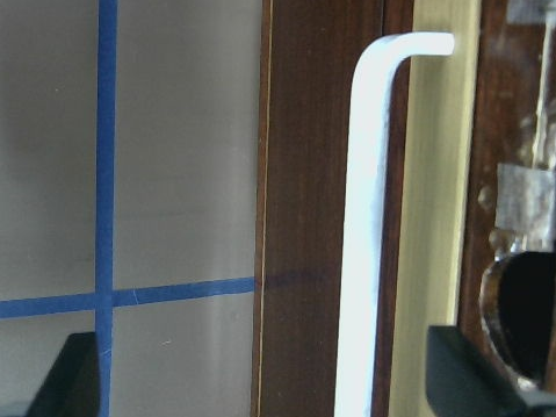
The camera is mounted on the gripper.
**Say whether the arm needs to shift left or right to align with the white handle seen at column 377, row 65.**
right

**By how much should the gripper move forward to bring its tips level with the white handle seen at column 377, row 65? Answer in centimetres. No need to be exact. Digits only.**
2

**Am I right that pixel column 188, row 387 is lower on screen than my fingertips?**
yes

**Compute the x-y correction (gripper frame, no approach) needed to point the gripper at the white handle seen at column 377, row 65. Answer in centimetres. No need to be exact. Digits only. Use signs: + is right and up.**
[4, 8]

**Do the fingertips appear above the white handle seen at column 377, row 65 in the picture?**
no

